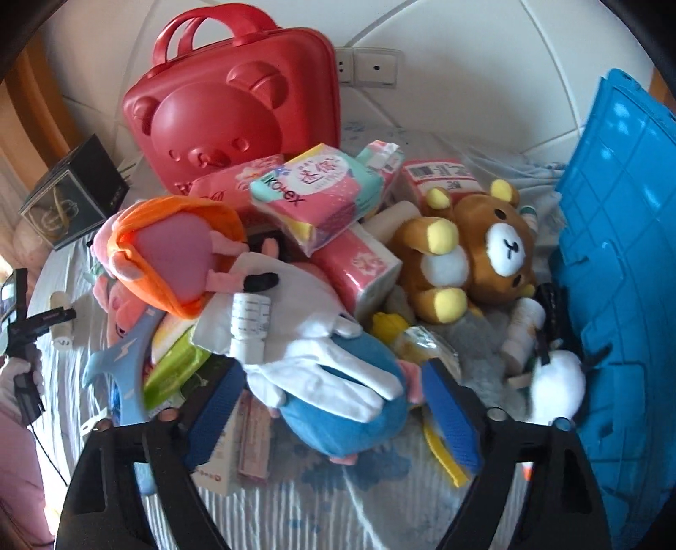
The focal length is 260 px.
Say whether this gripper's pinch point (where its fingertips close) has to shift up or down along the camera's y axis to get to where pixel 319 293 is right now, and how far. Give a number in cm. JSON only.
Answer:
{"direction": "up", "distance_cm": 3.2}

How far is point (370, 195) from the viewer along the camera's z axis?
19.7 centimetres

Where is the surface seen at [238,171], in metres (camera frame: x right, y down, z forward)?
(-0.106, -0.130, 0.258)

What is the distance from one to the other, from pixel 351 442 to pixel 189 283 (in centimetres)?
15.6

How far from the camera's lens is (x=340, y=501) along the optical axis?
0.184m

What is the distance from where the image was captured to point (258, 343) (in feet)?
0.559

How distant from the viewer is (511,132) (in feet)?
1.325

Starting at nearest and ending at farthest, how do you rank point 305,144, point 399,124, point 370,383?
1. point 370,383
2. point 305,144
3. point 399,124

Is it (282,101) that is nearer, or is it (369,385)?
(369,385)

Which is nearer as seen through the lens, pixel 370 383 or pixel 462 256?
pixel 370 383

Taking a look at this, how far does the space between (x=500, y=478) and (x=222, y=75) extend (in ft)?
1.092

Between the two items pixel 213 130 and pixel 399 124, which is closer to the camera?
pixel 213 130

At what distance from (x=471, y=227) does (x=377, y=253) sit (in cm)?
9.9

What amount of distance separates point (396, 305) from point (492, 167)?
14.11 inches

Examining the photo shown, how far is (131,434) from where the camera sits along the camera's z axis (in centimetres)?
5.7

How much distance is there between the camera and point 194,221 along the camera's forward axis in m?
0.176

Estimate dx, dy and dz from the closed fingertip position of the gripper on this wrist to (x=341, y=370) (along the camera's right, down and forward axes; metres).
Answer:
(0.004, 0.015, 0.026)

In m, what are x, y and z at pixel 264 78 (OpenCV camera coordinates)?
(-0.067, -0.202, 0.187)

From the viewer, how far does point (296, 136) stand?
0.253m

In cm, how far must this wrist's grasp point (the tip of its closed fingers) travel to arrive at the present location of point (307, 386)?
3.9

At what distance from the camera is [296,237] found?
184 millimetres

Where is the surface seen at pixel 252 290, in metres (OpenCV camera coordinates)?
(-0.058, 0.002, 0.183)

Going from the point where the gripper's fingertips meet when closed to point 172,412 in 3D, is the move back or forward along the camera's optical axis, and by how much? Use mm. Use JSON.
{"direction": "back", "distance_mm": 62}

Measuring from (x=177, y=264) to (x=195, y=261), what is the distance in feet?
0.049

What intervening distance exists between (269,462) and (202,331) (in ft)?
0.471

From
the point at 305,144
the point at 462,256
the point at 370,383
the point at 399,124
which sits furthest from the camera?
the point at 399,124

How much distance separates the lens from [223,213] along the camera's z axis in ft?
0.680
